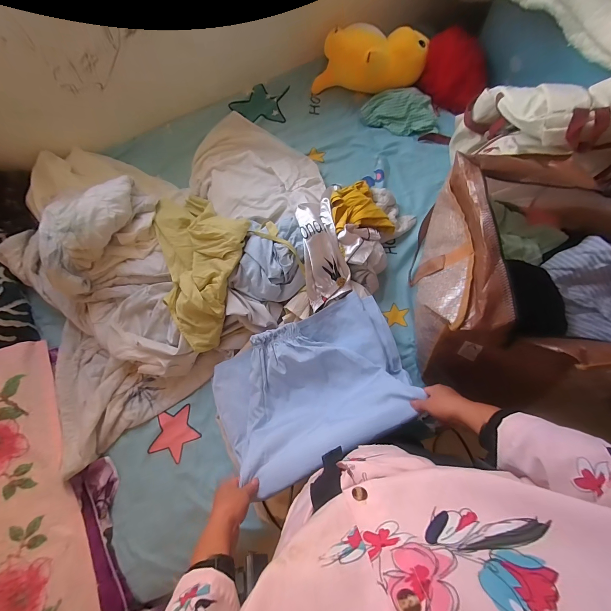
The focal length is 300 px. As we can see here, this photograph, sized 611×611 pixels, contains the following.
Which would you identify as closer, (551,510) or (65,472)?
(551,510)

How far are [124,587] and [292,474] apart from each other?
1.776 feet

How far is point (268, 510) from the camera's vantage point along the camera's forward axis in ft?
2.276

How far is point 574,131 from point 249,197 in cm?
76.3

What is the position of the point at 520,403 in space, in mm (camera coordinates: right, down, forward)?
(426, 193, 587)

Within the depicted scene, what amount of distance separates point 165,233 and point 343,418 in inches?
26.79

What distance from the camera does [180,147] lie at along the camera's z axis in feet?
3.451

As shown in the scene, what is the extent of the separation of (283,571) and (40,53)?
1.169 meters

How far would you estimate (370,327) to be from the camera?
0.717 meters

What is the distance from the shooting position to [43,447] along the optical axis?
0.725 metres

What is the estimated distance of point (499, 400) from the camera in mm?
622

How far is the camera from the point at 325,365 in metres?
0.694

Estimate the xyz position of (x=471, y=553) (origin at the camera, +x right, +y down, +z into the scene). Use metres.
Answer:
(0.099, 0.148, 0.177)

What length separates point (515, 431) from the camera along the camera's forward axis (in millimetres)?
347

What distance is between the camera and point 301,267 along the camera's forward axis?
75.4cm

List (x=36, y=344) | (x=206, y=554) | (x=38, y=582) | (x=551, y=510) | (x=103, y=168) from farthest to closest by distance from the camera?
(x=103, y=168) → (x=36, y=344) → (x=38, y=582) → (x=206, y=554) → (x=551, y=510)

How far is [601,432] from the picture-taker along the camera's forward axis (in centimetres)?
128.1

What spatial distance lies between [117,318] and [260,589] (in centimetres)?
78.7

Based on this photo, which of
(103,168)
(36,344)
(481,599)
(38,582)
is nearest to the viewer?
(481,599)

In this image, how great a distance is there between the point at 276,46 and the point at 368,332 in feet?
3.301

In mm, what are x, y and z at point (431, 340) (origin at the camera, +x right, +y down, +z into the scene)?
(256, 72, 601)

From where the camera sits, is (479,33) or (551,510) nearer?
(551,510)

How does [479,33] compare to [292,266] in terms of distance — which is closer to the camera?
[292,266]
